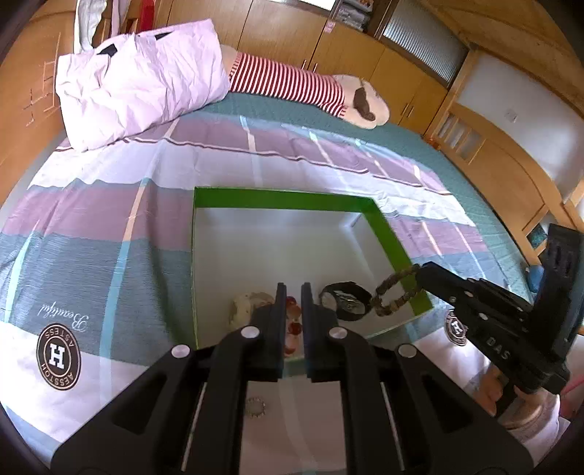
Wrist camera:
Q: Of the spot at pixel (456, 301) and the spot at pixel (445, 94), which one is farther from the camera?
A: spot at pixel (445, 94)
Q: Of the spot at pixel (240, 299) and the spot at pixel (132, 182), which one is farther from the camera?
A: spot at pixel (132, 182)
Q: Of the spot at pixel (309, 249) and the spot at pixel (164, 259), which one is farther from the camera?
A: spot at pixel (309, 249)
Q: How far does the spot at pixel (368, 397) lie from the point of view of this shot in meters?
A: 0.048
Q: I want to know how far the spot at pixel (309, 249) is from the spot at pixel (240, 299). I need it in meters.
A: 0.152
